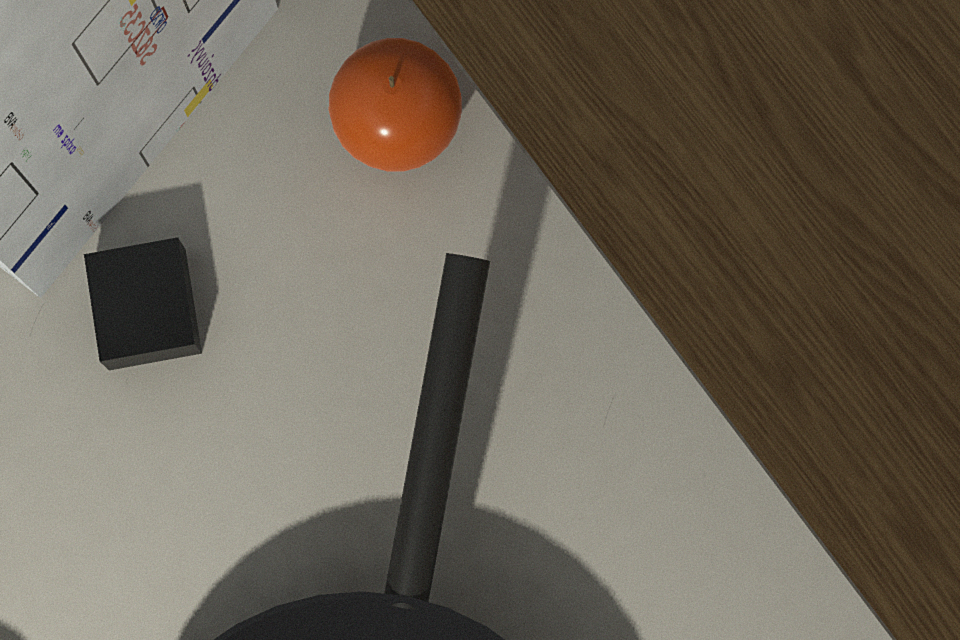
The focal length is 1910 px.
* **more distant: the surface at (111, 228) or the surface at (877, 449):** The surface at (877, 449).
* **range to the block seen at (142, 304):** 0.969 metres.
* **the surface at (635, 158) depth:** 1.833 metres.
* **spatial distance the surface at (498, 99) to the block seen at (142, 304):** 0.920 metres.
* **the surface at (86, 84) depth from viewpoint:** 0.867 metres.
* **estimated depth of the surface at (498, 99):** 1.846 metres.
* **the surface at (459, 412) camera depth:** 0.925 metres.
* **camera-to-surface at (425, 261) distance:** 0.999 metres.
